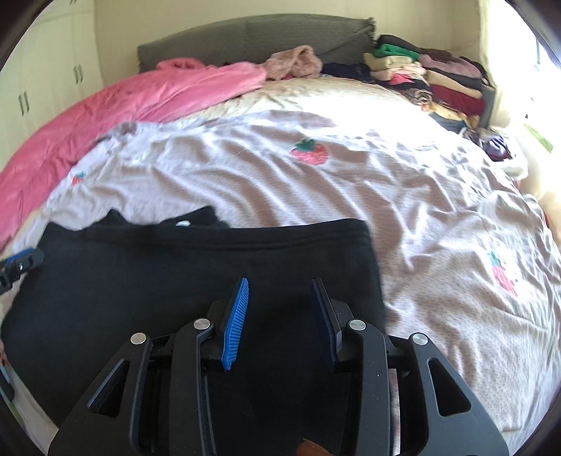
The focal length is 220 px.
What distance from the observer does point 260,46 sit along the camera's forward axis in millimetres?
1291

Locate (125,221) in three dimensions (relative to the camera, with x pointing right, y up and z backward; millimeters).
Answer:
(-184, 11, -210)

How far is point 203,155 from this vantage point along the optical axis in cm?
30.4

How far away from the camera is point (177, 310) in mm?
135

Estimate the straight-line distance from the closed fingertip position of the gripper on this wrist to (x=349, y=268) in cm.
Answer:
5.1

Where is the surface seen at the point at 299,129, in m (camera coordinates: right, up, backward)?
(0.036, 0.172, -0.340)

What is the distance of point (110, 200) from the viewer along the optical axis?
25.5cm

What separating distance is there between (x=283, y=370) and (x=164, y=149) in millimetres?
375

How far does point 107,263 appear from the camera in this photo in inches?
6.21

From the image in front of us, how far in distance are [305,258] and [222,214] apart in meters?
0.109

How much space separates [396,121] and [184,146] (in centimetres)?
50.5

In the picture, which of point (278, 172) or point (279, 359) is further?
point (278, 172)

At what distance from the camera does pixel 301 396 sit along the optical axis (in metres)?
0.095

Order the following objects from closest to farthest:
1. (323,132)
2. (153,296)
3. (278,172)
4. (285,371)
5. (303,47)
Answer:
(285,371) < (153,296) < (278,172) < (323,132) < (303,47)

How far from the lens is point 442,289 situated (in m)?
0.138

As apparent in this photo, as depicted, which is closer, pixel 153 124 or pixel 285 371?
pixel 285 371

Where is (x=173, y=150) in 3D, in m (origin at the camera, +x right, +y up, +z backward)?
(-0.182, 0.136, -0.320)

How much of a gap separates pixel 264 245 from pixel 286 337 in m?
0.072

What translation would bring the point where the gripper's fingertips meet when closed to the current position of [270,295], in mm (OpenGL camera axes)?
(-7, -8, -10)

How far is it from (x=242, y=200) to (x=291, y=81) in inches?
47.50

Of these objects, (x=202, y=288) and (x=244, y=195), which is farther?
(x=244, y=195)

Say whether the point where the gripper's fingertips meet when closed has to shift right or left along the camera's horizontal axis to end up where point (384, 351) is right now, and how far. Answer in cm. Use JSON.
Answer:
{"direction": "right", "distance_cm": 3.5}

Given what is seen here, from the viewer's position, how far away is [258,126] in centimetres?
35.3

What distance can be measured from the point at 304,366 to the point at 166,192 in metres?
0.255

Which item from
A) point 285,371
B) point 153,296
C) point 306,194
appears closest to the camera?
point 285,371

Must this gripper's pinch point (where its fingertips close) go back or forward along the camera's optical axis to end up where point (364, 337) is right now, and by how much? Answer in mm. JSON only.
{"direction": "back", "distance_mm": 63}

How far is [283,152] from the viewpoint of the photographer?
0.302 meters
